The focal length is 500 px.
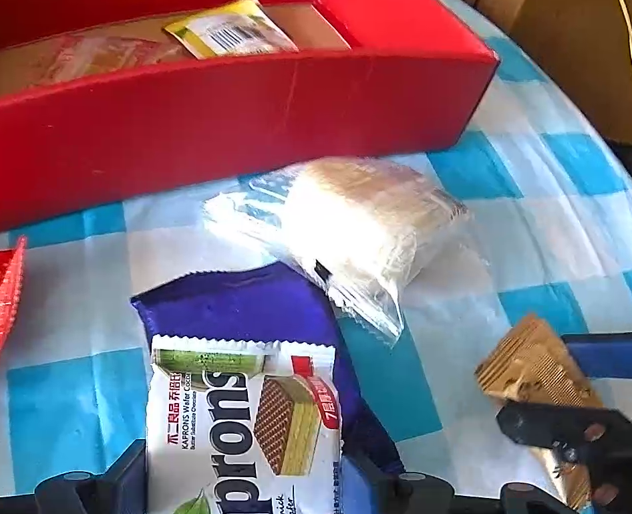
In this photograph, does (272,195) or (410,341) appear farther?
(410,341)

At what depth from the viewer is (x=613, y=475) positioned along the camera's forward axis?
116 mm

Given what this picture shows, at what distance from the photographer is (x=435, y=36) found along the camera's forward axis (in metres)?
0.268

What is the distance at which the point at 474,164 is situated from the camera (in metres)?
0.288

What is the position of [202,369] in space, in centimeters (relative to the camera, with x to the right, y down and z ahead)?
(-3.3, 3.3, 14.1)

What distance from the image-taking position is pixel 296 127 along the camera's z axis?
0.225 m

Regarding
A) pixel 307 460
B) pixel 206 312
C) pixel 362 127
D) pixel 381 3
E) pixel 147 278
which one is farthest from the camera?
pixel 381 3

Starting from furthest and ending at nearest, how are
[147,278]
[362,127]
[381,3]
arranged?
[381,3] → [362,127] → [147,278]

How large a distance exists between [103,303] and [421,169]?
0.180 m

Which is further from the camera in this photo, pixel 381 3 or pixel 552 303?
pixel 381 3

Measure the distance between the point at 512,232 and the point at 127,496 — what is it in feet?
0.772

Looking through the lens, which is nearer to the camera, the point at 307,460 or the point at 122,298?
the point at 307,460

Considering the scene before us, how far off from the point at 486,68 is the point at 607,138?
1.714 feet

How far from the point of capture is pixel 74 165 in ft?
0.606

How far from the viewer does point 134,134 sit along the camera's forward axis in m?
0.188

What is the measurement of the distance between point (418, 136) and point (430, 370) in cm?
12.9

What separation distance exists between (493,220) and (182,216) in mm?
164

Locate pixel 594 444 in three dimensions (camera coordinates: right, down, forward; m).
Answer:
(0.088, 0.053, 0.129)

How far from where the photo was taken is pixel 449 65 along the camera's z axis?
0.735ft

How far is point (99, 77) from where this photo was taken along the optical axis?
0.160 m

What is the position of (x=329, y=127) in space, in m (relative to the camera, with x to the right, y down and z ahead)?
(0.007, -0.062, 0.234)

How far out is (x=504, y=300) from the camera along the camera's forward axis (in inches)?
9.29

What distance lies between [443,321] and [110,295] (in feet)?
0.473
